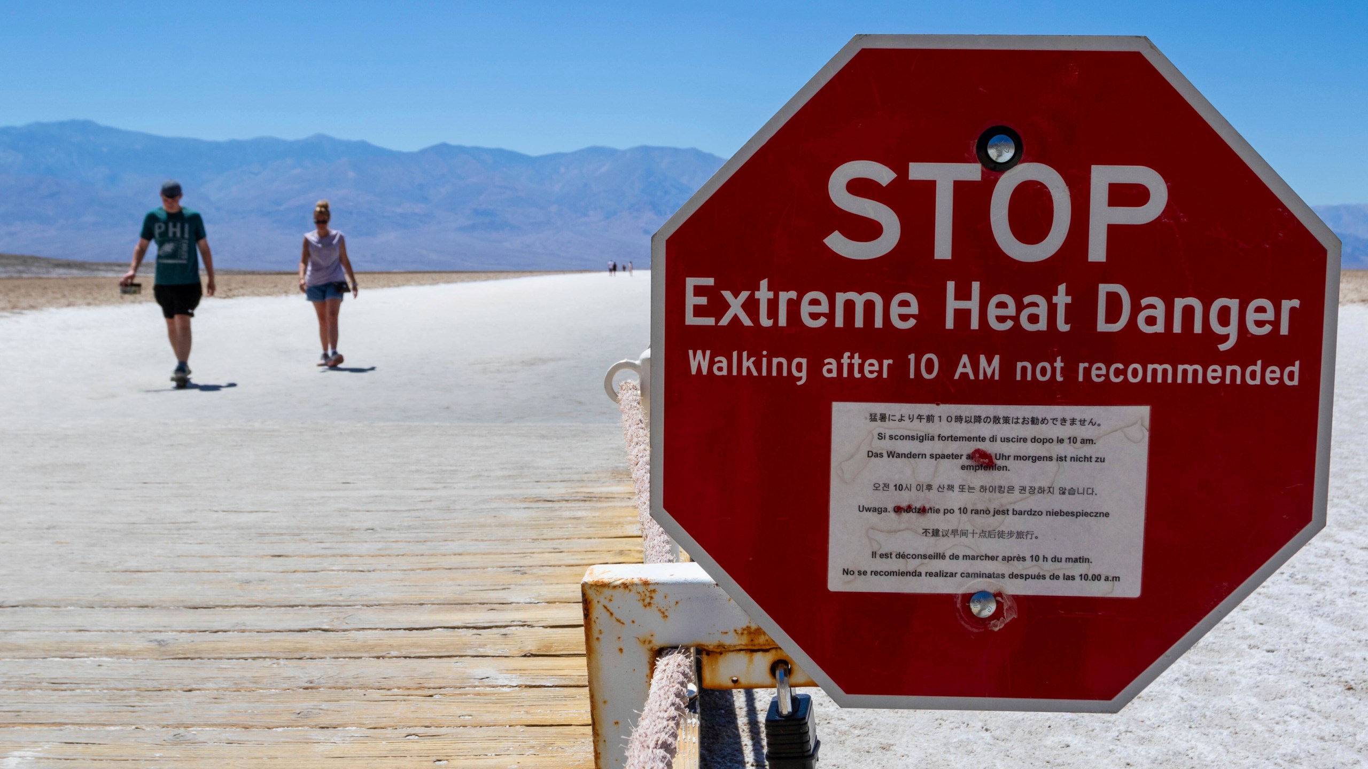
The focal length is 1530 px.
Input: Find the difference in distance from the camera, the padlock at (790, 727) versus the white multilingual placard at (988, 498).
Output: Just about 0.7 ft.
Input: How much distance lies between the white multilingual placard at (988, 498) and the padlock at (790, 727), point to point?
Output: About 1.1 ft, straight-line.
Input: Could you estimate how far the surface at (828, 328) is from the camera?
Output: I'd estimate 4.1 ft.
Input: Would you say the surface at (838, 261) lies more than 2.7 ft from where the camera is? (Y/N)
Output: Y
Input: Guess how far the surface at (980, 654) is from the lens.
Output: Approximately 4.2 ft.
Input: what is distance of the surface at (968, 447) to the camera
Output: 4.1 ft or so.
Input: Find the distance between the surface at (838, 261) and the surface at (980, 654).
Output: Around 1.1 ft.
